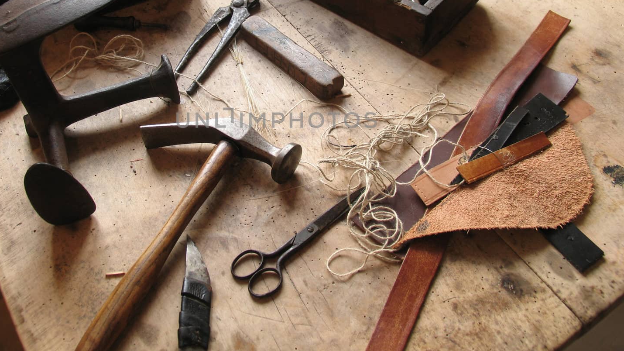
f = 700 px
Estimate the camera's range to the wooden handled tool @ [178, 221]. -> 63.4 cm
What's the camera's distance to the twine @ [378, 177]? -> 68.0 cm
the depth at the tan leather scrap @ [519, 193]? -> 64.4 cm
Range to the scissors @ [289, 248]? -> 63.4 cm
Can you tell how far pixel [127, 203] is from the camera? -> 67.9 cm
